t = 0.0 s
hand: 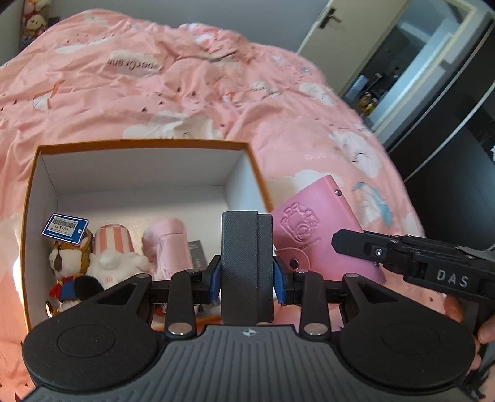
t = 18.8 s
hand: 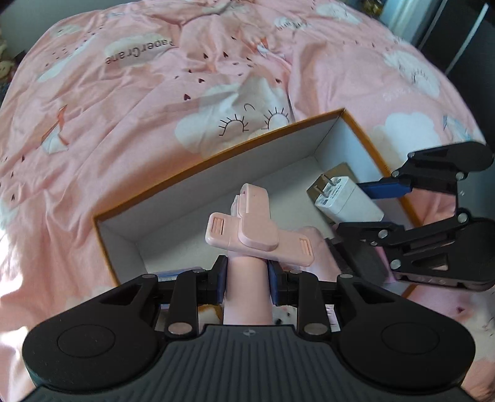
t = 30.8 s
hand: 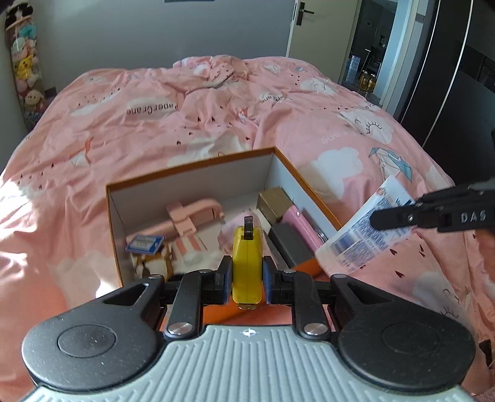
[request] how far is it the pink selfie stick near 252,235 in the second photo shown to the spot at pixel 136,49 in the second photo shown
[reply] The distance is about 53.2 centimeters.
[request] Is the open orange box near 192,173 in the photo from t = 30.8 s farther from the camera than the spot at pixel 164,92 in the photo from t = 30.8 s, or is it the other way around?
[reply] Farther: the spot at pixel 164,92 in the photo from t = 30.8 s
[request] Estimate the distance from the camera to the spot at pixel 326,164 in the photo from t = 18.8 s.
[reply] 32.9 centimeters.
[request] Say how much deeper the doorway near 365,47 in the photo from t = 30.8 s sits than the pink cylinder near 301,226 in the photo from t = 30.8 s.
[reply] The doorway near 365,47 in the photo from t = 30.8 s sits 307.0 centimeters further back.
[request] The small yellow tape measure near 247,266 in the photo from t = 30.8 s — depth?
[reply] Roughly 13.9 centimeters from the viewpoint.
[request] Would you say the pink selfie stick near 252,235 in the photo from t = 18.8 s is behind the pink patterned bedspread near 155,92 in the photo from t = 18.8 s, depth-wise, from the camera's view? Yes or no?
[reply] no
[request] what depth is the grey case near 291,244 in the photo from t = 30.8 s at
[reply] Depth: 32.4 centimeters.
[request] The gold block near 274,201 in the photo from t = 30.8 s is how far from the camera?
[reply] Depth: 40.0 centimeters.
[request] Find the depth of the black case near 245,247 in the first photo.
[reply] Approximately 13.7 centimeters.
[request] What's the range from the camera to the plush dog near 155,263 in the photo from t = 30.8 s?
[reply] The camera is 28.5 centimeters from the plush dog near 155,263 in the photo from t = 30.8 s.
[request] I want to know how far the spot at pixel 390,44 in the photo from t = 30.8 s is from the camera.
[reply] The depth is 221.3 centimeters.
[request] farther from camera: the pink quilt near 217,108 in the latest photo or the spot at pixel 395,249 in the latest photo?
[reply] The pink quilt near 217,108 in the latest photo is further.
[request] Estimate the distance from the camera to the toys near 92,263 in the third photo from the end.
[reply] 21.0 centimeters, roughly.
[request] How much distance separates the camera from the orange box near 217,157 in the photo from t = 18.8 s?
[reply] That's 20.6 centimeters.
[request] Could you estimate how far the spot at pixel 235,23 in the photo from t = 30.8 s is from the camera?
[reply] Depth: 159.7 centimeters.
